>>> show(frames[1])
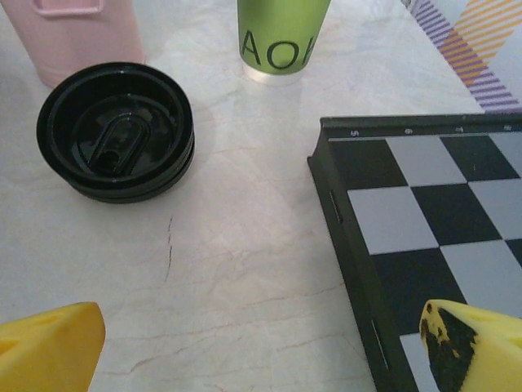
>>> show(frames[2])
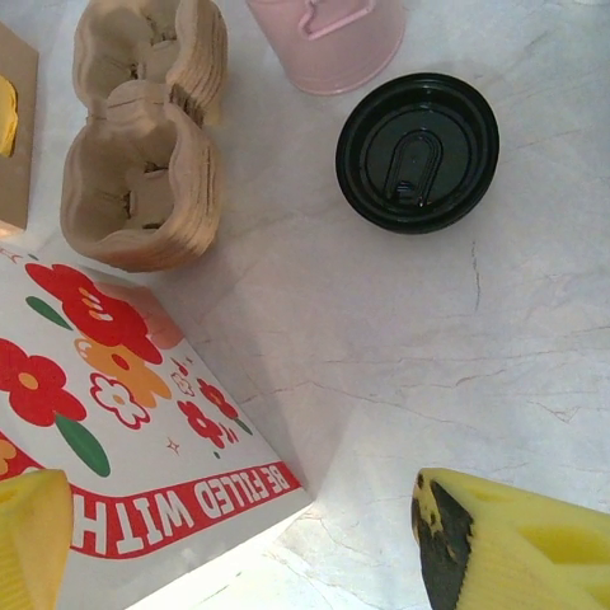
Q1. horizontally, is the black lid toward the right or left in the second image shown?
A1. right

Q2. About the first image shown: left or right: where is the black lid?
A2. left

